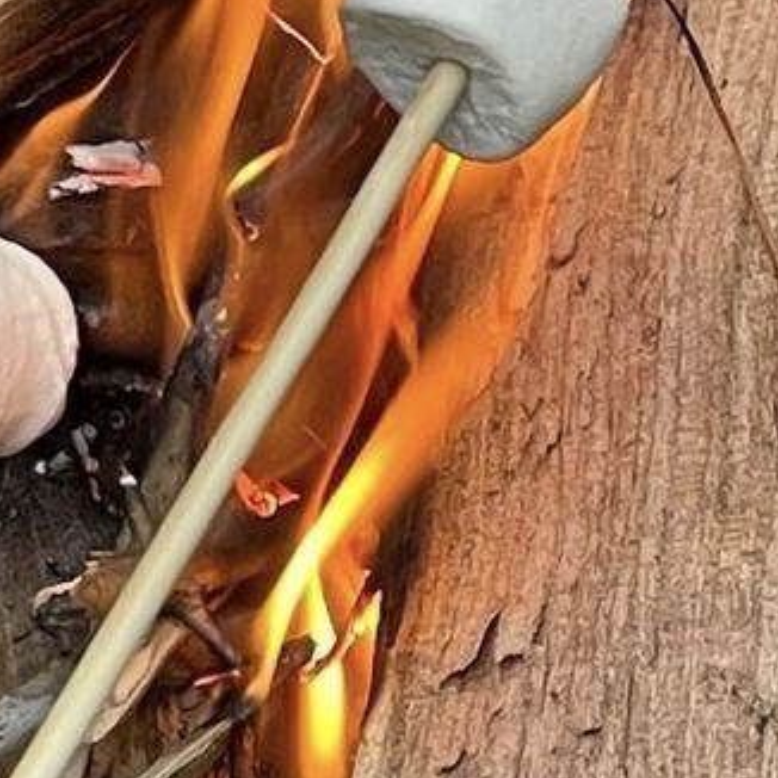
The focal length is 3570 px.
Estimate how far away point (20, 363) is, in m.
0.497
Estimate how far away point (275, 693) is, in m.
0.502
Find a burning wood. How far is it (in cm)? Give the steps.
Location: (108, 170)
Edge pixels: (48, 187), (156, 163)
Apparent size = √((156 - 48)² + (187 - 163)²) = 111 px
Real size ≈ 1.6 cm
Depth = focal length · real size / apparent size = 3570 · 1.6 / 111 = 51.5 cm
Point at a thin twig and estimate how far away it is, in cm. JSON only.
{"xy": [769, 239], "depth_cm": 48.5}
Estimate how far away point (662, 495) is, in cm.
47.8
